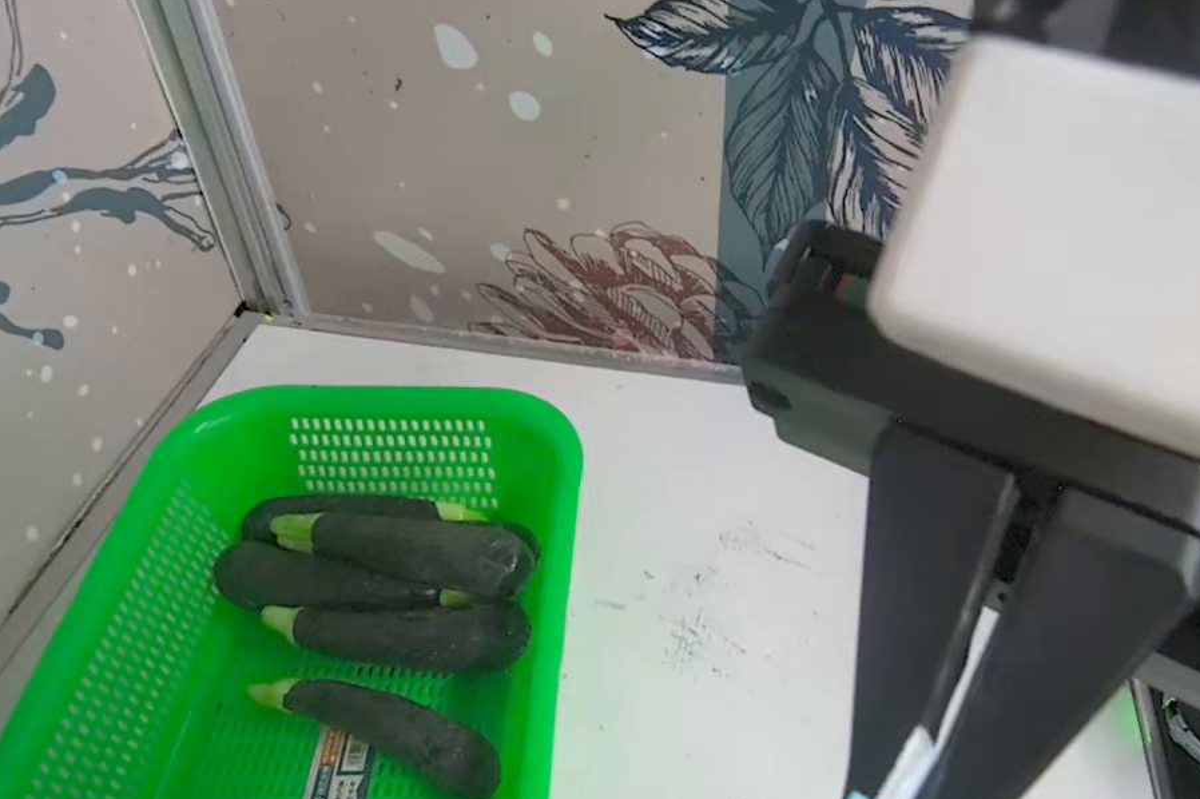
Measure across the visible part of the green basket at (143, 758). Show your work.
Real size ~ 26.3 cm
Edge pixels: (2, 734), (548, 782)
Apparent size = sqrt((548 - 2)**2 + (782 - 734)**2) = 548 px
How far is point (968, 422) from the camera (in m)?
0.13
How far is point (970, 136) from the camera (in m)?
0.07
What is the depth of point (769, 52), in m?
0.61
